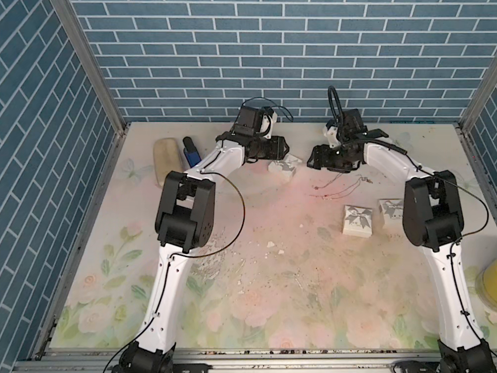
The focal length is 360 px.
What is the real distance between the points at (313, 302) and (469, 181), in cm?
61.5
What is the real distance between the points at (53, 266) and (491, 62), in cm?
133.9
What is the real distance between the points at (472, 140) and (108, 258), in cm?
120.2
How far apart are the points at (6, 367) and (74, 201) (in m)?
0.404
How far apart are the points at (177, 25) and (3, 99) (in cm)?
44.8
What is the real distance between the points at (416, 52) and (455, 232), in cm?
60.3
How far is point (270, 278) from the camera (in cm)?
89.9
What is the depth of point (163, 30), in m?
1.002
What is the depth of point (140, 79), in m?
1.131
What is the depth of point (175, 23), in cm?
97.8
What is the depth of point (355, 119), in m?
0.907
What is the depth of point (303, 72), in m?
1.109
